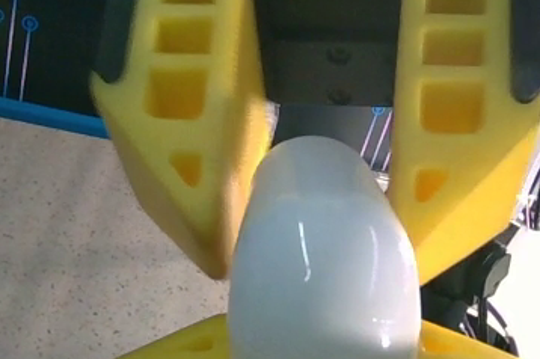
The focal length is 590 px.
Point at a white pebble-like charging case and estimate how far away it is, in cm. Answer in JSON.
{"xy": [319, 306], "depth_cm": 5.7}
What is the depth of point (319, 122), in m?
0.197
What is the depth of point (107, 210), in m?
0.540
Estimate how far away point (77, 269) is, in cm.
45.9
